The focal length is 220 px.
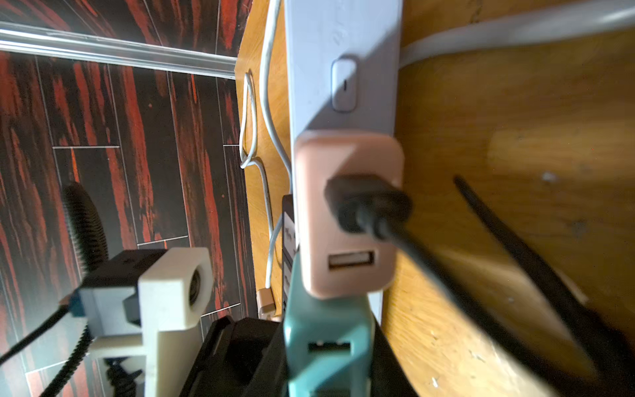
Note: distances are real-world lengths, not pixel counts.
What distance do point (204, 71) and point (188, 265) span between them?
62.7 centimetres

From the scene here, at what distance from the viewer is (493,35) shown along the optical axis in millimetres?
70

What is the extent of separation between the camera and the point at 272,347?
0.260 ft

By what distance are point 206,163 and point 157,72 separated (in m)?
0.232

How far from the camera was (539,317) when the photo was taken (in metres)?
0.069

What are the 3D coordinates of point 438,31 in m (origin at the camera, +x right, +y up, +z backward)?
(0.046, 0.060, -0.087)

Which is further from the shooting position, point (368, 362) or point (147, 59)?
point (147, 59)

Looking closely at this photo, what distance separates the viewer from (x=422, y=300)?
108 mm

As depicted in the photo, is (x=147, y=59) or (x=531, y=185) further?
(x=147, y=59)

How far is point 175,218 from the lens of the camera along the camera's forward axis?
601mm

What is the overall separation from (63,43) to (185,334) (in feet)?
2.220

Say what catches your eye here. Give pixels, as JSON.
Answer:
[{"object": "teal charger", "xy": [326, 343]}, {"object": "pink charger", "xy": [347, 240]}, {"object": "black cable", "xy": [371, 206]}]

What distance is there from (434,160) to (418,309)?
2.69 inches

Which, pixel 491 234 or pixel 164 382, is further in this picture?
pixel 164 382

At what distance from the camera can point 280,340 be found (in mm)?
82

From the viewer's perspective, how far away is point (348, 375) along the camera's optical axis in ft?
0.222

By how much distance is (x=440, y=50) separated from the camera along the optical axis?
8.5 cm

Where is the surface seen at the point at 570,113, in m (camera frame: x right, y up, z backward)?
(0.065, 0.020, -0.058)
